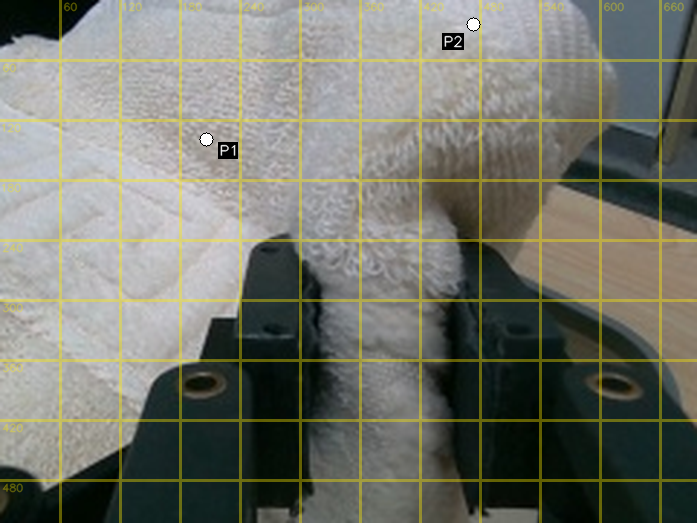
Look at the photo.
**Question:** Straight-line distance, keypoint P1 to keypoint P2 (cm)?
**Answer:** It's about 5.6 centimetres.

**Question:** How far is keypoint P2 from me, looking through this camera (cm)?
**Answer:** Around 9.2 centimetres.

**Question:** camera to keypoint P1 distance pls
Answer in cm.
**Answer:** 12.2 centimetres, roughly.

